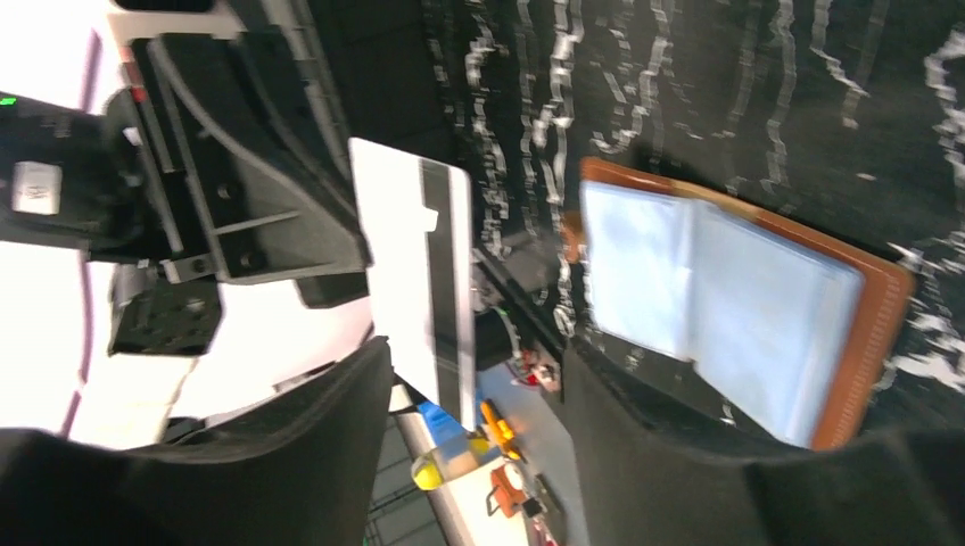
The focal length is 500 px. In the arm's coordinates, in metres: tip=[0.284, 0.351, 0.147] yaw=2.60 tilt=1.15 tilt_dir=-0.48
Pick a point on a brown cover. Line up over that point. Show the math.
Brown cover: at (889, 283)
Going straight down, the gripper lands at: (477, 341)
Error right in the picture ≈ 0.039 m
Error up in the picture ≈ 0.006 m
Picture right, in the arm's axes = (cos(yaw), sin(yaw)) = (cos(2.60), sin(2.60)) = (-0.857, 0.516)
Picture up, in the arm's axes = (-sin(yaw), cos(yaw)) = (-0.516, -0.857)
Move = error right · picture right + error up · picture up = 0.039 · (-0.857, 0.516) + 0.006 · (-0.516, -0.857) = (-0.037, 0.015) m
Goal = tip + move = (0.284, 0.351) + (-0.037, 0.015) = (0.247, 0.366) m
Length of the move = √((-0.037)² + 0.015²) = 0.040 m
Lined up before moving (within 0.02 m)? 0.040 ≥ 0.02, so no
